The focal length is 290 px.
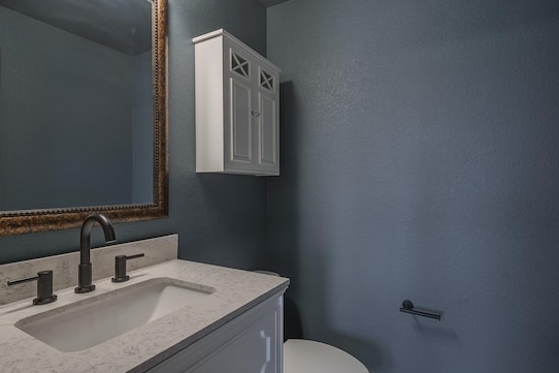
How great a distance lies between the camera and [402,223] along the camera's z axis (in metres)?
1.47

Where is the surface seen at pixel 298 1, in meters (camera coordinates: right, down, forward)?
(0.12, -1.11, 1.77)

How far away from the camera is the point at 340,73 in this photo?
1.64m

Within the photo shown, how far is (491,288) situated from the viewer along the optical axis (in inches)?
50.5

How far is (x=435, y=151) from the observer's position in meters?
1.40

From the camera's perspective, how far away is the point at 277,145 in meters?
1.65

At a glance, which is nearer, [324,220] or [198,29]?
[198,29]

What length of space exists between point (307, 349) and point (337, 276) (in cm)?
42

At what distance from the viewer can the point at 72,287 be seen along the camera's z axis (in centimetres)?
90

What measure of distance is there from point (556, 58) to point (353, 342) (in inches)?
63.7

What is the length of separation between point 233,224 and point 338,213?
23.1 inches

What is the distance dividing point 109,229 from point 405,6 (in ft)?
5.37

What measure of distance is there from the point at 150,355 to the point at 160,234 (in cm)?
74

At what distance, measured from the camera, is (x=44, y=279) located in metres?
0.78

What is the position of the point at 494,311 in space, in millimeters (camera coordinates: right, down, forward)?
(960, 557, 1276)

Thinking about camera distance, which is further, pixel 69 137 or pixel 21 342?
pixel 69 137

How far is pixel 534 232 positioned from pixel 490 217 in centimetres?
17

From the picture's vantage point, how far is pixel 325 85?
1.69 meters

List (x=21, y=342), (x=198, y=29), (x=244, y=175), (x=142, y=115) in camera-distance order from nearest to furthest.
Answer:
(x=21, y=342), (x=142, y=115), (x=198, y=29), (x=244, y=175)

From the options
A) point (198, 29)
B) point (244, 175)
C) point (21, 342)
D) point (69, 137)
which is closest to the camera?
point (21, 342)

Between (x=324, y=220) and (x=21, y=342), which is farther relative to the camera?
(x=324, y=220)

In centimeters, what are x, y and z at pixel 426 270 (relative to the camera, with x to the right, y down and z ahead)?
(72, 41, 141)

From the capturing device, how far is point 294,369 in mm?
1254
